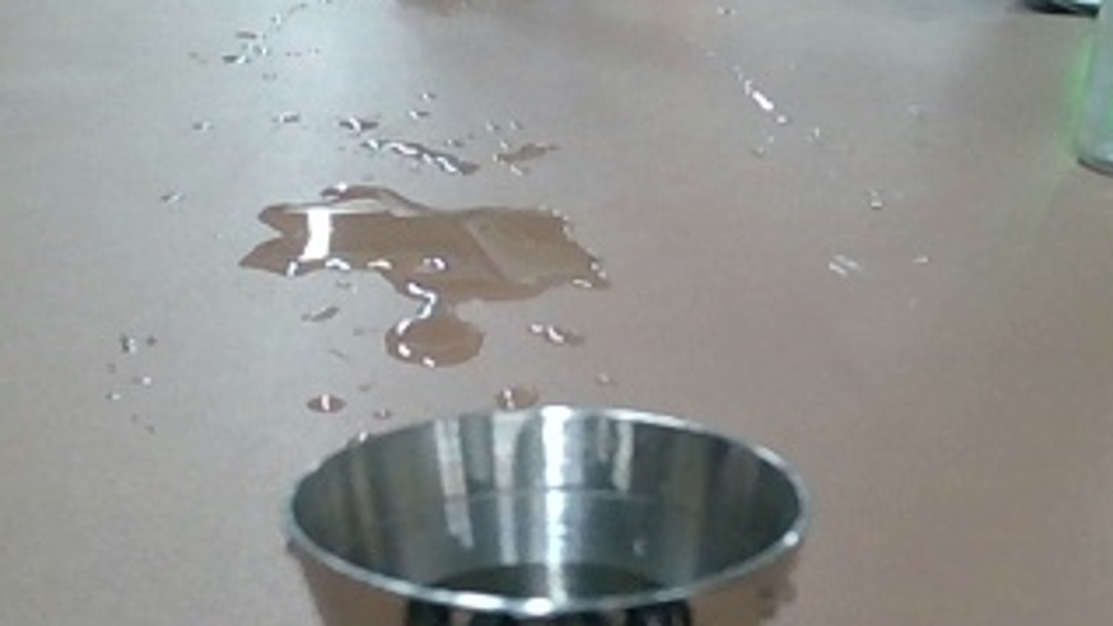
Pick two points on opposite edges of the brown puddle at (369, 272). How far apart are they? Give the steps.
Real size ≈ 11.8 cm
Edges: (247, 256), (542, 295)
Size in the image = √((542 - 247)² + (295 - 256)²) = 298 px
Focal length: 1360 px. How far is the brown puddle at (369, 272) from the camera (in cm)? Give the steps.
Distance = focal length · real size / size in the image = 1360 · 11.8 / 298 = 53.9 cm
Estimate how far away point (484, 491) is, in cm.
13.0
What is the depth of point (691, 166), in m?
0.658
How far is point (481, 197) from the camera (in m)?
0.597
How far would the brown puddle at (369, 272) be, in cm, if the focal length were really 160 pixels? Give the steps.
Distance = focal length · real size / size in the image = 160 · 11.8 / 298 = 6.3 cm
